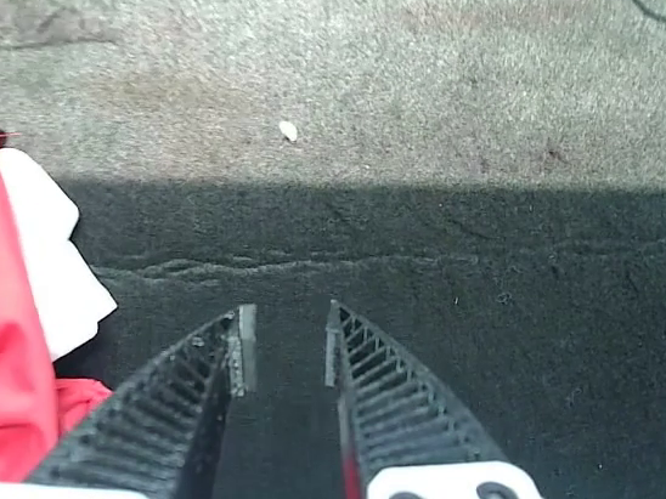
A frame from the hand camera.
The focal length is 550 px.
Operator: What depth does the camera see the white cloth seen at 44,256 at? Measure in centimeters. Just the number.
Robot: 24.6
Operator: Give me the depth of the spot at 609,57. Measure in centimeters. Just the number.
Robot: 26.6
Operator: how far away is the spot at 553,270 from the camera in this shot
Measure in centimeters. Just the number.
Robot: 27.4
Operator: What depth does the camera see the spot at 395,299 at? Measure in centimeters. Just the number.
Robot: 27.2
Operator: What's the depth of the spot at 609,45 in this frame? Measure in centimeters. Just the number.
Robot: 26.5
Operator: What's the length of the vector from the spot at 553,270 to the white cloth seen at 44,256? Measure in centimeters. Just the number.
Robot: 23.9
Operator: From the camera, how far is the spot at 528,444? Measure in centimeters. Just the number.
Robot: 28.6
